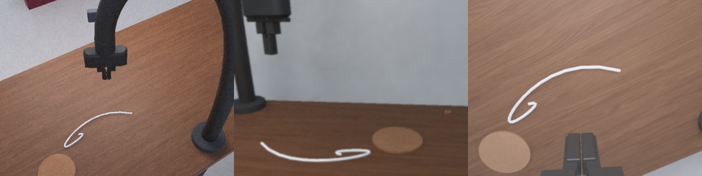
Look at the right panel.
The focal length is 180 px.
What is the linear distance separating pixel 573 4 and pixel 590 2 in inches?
0.98

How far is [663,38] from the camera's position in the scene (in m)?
0.29

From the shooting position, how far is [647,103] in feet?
1.08

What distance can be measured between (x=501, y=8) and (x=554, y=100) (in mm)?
163

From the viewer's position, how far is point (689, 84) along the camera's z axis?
1.047 ft

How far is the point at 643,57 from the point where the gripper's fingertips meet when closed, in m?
0.21

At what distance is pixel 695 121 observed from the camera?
0.35 metres

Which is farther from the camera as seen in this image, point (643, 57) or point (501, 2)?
point (643, 57)

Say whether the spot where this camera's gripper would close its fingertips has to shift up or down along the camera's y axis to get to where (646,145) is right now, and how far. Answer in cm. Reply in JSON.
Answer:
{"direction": "down", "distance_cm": 7.8}

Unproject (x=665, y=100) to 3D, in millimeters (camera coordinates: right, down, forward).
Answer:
(146, 23, 328)

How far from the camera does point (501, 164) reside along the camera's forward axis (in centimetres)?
35.6

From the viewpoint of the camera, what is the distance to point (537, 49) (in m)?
0.29

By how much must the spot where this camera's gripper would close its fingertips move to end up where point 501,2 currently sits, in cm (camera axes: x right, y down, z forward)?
(-11.7, -16.0, 13.1)

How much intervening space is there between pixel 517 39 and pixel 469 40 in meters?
0.07

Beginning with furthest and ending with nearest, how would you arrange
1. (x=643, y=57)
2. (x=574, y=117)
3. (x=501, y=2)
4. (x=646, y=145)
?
1. (x=646, y=145)
2. (x=574, y=117)
3. (x=643, y=57)
4. (x=501, y=2)

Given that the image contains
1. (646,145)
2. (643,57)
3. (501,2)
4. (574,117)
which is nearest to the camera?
(501,2)

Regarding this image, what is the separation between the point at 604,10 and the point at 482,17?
0.592 ft

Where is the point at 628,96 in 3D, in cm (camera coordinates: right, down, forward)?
(7.7, 1.4, 32.2)

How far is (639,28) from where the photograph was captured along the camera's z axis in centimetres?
28.2

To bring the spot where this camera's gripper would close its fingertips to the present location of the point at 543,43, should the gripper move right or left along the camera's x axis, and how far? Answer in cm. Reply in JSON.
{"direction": "left", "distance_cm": 6.2}

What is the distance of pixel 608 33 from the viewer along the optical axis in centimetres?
28.3

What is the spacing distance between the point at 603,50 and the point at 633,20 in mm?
63

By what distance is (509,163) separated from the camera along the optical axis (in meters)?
0.36

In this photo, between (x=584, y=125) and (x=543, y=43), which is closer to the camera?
(x=543, y=43)

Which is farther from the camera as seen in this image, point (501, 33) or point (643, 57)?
point (643, 57)

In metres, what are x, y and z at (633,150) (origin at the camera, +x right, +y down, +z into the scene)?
(0.098, 0.125, 0.364)

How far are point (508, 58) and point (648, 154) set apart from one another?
0.32 m
